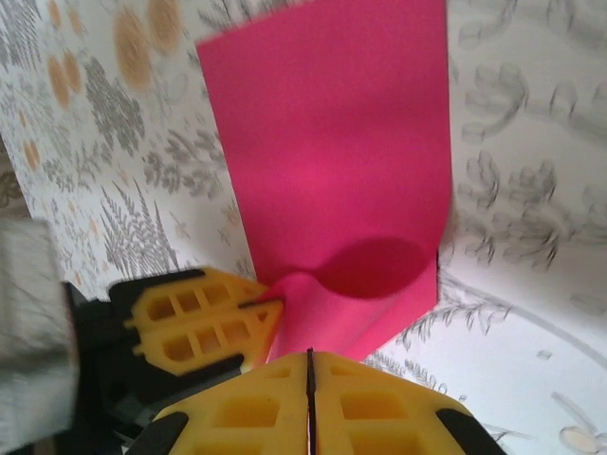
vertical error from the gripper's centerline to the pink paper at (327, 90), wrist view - up 6.1 centimetres
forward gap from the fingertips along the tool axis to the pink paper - 5.8 centimetres
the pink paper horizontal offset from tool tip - right 0.6 centimetres
